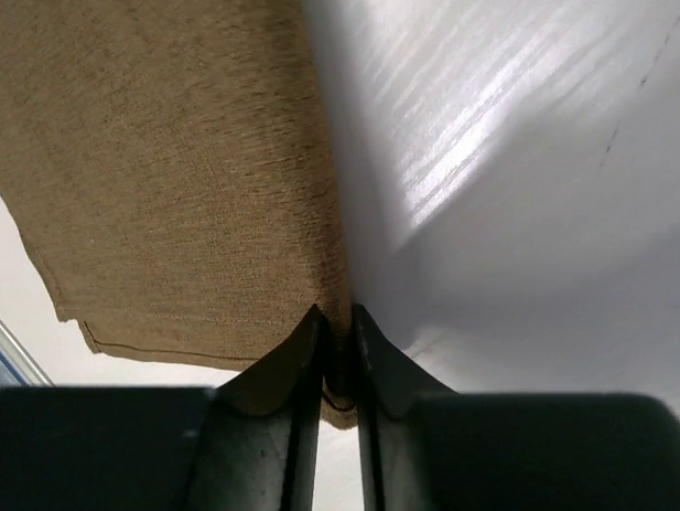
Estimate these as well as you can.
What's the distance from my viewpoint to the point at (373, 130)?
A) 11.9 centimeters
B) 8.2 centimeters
A
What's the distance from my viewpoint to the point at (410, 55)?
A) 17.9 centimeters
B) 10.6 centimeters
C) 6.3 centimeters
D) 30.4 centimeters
B
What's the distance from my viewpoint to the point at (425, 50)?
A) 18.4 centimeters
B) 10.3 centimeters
B
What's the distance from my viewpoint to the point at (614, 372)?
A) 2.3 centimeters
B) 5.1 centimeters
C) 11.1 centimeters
C
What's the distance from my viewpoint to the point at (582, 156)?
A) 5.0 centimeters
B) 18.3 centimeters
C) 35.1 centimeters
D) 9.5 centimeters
D
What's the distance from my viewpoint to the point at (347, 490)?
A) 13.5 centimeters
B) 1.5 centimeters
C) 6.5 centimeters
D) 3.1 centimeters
C
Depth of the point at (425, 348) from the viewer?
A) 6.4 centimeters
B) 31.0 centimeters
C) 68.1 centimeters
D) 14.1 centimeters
D
